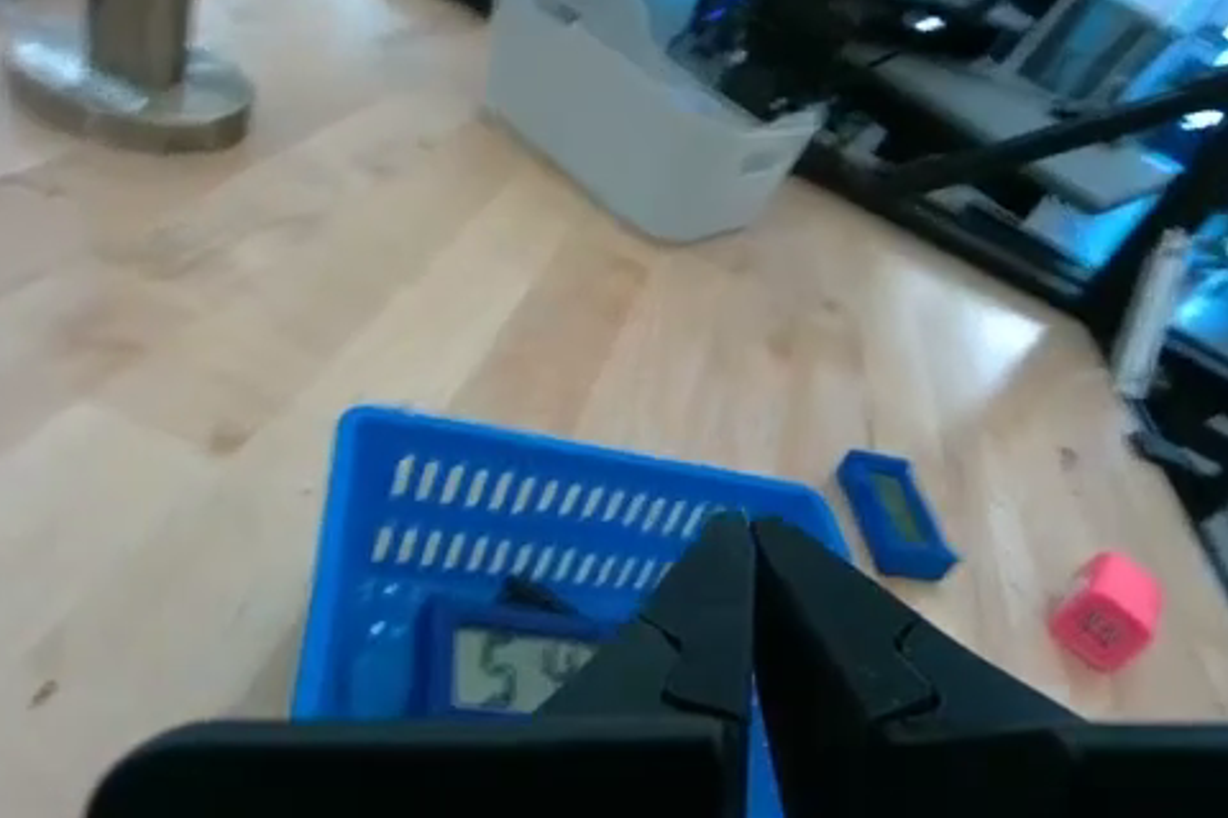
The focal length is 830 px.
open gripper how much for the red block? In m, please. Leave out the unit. 0.050
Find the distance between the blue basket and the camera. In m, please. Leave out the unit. 0.242
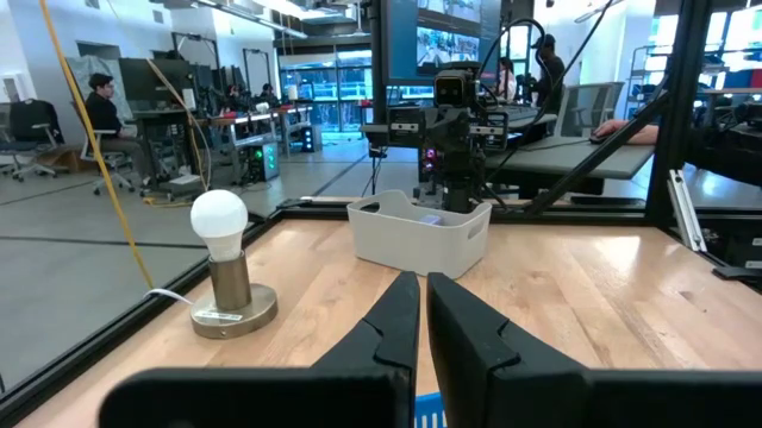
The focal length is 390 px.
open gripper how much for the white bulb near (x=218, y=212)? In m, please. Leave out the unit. 0.052
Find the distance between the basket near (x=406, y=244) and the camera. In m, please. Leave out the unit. 0.544
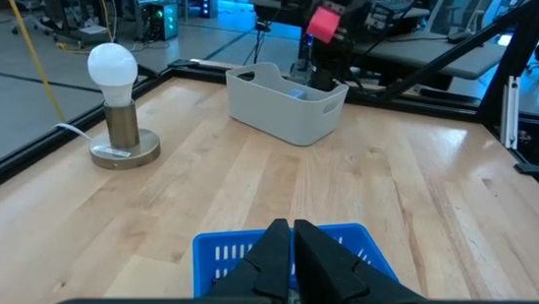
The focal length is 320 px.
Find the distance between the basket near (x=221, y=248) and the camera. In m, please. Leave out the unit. 0.265
